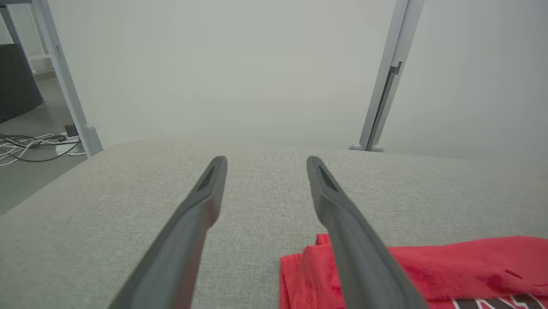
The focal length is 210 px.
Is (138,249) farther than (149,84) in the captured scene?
No

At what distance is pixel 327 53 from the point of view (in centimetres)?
58.7

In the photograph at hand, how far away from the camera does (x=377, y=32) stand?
55.2cm

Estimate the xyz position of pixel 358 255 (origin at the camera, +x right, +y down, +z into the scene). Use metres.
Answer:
(0.024, 0.031, 0.058)

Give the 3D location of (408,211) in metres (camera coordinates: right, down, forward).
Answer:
(0.164, 0.079, 0.253)

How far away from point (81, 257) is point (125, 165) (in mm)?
181

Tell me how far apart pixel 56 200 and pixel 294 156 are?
1.146 feet

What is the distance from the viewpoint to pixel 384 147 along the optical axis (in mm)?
715

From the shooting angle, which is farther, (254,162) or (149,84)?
(149,84)

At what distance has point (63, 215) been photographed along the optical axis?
0.776 feet

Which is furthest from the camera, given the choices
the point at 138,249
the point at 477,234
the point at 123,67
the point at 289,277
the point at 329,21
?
the point at 123,67

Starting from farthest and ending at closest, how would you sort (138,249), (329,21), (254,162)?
(329,21) → (254,162) → (138,249)

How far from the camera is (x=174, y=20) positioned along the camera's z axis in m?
0.577

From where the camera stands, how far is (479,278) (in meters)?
0.159

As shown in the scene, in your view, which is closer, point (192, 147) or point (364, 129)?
point (192, 147)

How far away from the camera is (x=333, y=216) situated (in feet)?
0.240

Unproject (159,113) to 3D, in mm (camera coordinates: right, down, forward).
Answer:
(-396, -114, 721)

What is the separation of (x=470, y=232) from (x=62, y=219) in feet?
1.531

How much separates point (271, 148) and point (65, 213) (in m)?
0.310

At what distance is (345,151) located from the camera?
0.411 meters

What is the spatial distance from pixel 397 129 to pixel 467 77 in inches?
9.22

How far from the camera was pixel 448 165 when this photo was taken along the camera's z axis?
37.4 centimetres

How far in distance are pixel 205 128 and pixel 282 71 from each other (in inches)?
12.90
